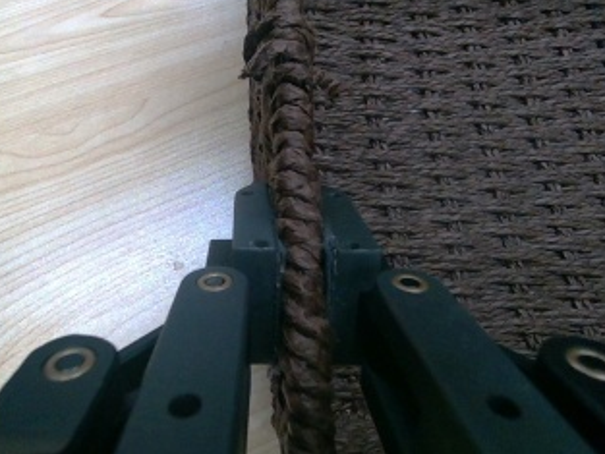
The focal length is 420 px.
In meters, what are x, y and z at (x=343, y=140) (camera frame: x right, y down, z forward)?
(0.019, -0.041, 0.203)

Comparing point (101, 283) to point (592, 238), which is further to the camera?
point (592, 238)

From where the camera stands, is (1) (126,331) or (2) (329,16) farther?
(2) (329,16)

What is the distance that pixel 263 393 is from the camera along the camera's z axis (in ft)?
0.57

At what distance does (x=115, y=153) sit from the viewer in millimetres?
196

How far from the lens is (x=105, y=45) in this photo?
21.3cm

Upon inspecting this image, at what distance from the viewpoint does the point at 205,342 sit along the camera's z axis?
0.06 m

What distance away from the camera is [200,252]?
0.614 ft

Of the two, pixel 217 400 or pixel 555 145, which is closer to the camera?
pixel 217 400

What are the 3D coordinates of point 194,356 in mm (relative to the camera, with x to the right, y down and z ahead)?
(-16, 19, 59)

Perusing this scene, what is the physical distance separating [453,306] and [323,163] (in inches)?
5.18

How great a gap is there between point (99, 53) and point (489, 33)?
0.674 feet

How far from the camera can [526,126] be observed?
213mm

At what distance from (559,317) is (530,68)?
0.409ft

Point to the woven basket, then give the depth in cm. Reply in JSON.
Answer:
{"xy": [478, 159], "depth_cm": 20.5}

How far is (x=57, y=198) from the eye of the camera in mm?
187

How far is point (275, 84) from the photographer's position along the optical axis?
0.10 metres

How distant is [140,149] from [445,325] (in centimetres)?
17.3
